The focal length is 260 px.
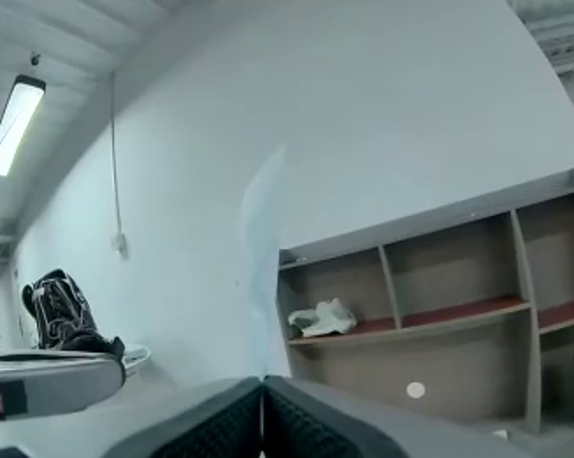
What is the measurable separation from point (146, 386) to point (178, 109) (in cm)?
147.1

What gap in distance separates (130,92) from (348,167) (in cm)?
146.4

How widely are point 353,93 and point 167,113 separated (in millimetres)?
923

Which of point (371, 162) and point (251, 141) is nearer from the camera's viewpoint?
point (371, 162)

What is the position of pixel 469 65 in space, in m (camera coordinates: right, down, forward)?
(0.538, -0.485, 0.643)

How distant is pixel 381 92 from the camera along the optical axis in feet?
2.498

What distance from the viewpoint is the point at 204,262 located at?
1043mm

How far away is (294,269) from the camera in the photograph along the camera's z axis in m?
0.852

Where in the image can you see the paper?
(258,244)

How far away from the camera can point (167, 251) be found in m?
1.152

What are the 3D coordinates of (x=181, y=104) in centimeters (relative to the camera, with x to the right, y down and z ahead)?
(-50.0, -61.0, 117.3)

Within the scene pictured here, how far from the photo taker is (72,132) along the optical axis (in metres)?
1.830

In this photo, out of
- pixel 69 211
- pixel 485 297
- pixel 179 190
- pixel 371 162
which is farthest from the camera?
pixel 69 211

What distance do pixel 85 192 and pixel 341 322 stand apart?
193.0cm

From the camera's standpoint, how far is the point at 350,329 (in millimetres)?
674

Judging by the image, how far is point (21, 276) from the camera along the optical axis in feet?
8.731

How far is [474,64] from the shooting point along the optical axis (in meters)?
0.635

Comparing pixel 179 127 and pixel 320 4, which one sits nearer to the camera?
pixel 320 4
